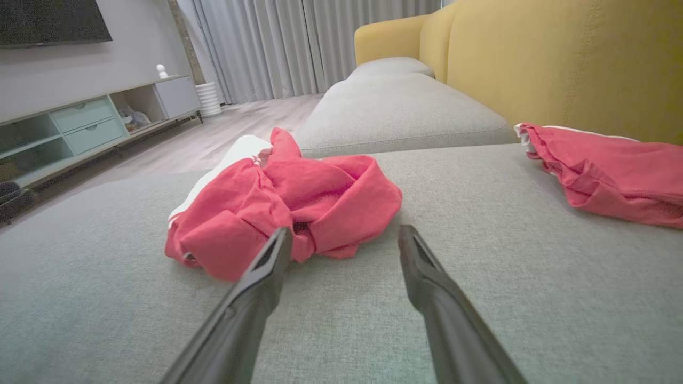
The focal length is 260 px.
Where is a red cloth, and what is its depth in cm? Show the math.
Pixel: (331, 198)
Edge pixels: (211, 275), (358, 155)
Apparent size = √((358 − 211)² + (275 − 155)²) = 190 px
Actual size ≈ 15.1 cm
Depth = focal length × actual size ÷ apparent size = 260 × 15.1 ÷ 190 = 20.7 cm
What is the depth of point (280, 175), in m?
0.201
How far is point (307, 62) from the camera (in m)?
3.434
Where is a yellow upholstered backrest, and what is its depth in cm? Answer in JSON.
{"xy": [570, 63], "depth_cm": 45.7}
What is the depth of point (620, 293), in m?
0.163
